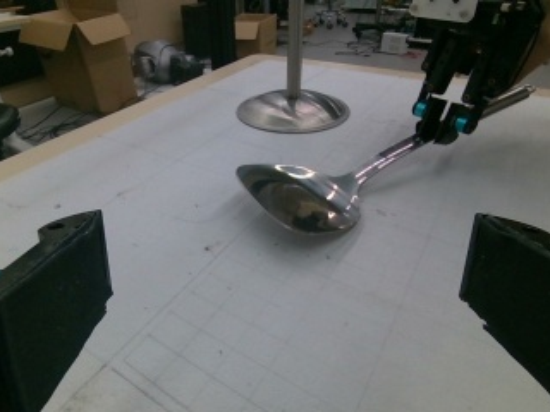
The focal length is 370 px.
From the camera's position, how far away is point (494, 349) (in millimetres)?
217

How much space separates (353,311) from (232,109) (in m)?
0.359

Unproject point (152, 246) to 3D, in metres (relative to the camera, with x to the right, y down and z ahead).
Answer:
(-0.095, 0.031, 0.282)

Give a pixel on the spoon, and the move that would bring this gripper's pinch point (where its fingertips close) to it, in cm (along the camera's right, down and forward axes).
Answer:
(296, 196), offset (1.4, -1.4, 16.3)

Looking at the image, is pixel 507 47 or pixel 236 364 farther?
pixel 507 47

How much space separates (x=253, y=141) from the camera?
1.412ft

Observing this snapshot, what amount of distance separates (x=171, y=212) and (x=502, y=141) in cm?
36.7

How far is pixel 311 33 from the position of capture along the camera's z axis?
3.704 metres

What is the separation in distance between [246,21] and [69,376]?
266.0cm

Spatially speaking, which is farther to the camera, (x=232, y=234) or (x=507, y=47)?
(x=507, y=47)

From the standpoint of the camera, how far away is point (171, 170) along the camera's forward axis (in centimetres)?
37.4

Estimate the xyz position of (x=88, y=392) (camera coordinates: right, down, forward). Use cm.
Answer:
(-9.8, 9.8, 18.8)

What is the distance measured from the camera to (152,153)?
0.404 metres

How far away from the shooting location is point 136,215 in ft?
1.026

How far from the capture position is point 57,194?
13.30 inches

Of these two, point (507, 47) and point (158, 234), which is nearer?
point (158, 234)

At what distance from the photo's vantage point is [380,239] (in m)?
0.292

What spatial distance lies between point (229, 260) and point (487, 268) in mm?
201
